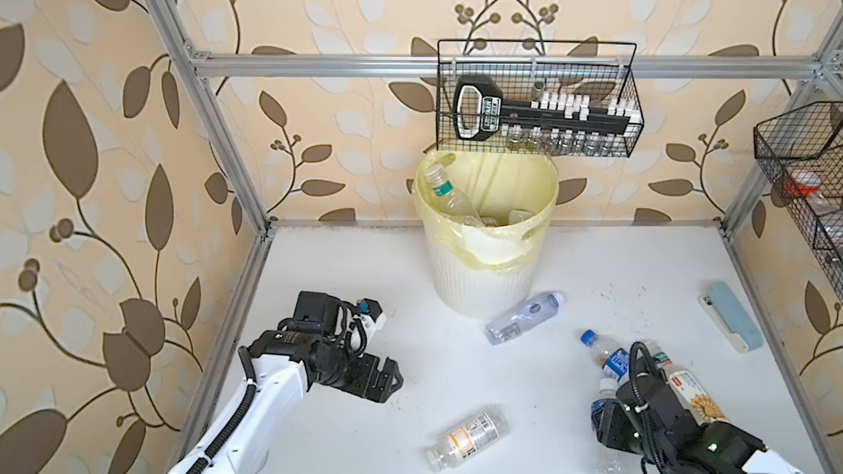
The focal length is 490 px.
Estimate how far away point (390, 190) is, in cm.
119.1
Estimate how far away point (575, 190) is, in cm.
118.7
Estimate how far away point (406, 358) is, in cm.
107.1
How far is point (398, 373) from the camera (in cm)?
79.3
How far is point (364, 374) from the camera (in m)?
0.745
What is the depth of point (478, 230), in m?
0.805
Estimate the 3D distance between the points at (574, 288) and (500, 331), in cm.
22.5
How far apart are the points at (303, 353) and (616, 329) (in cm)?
67.8
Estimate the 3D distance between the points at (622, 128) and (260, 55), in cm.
68.9
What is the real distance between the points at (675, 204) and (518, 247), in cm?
57.4
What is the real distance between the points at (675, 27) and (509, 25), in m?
0.299
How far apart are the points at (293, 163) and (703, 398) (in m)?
0.976
